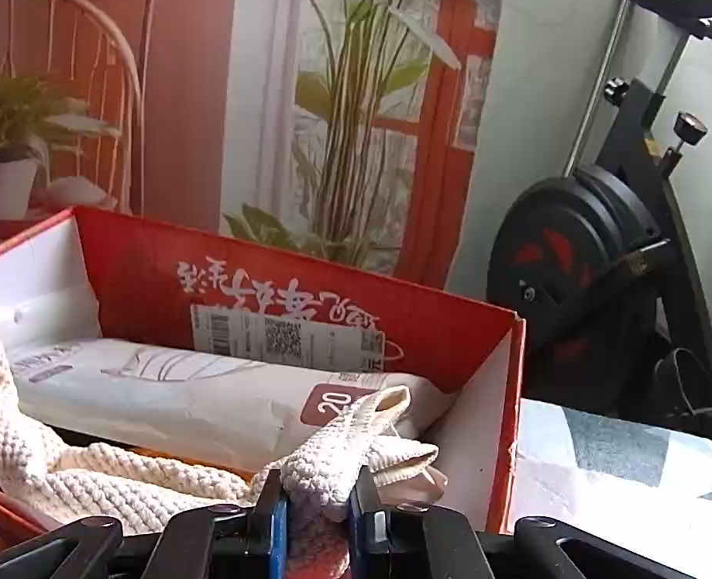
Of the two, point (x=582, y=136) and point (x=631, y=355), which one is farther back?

point (x=582, y=136)

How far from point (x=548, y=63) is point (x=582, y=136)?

18.6 centimeters

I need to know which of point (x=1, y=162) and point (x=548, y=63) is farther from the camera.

point (x=548, y=63)

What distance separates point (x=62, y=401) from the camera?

23.9 centimeters

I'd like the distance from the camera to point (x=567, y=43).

117.7 centimeters

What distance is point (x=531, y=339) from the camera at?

111.1 centimeters

